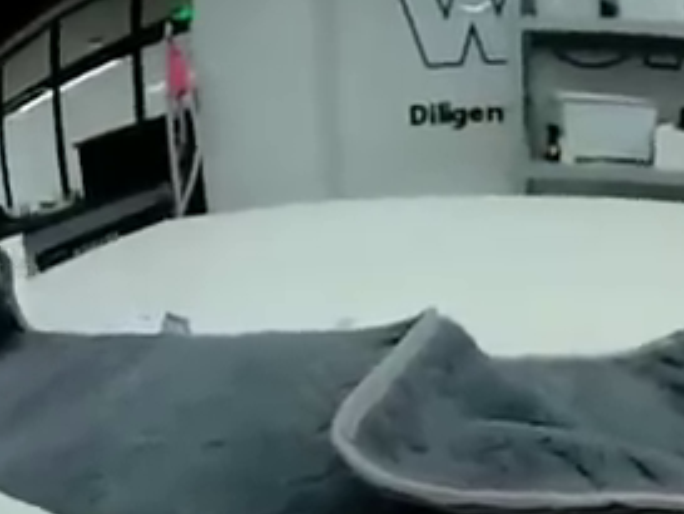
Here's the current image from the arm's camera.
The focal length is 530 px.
Of the spot at (299, 435) and the spot at (637, 91), the camera is farther from the spot at (637, 91).
The distance from the camera to the spot at (226, 38) exceeds that to the spot at (592, 302) by 226.1 centimetres.
The camera sees the spot at (504, 241) at a depth of 55.8 centimetres.
The depth at the spot at (206, 169) is 282.6 centimetres.
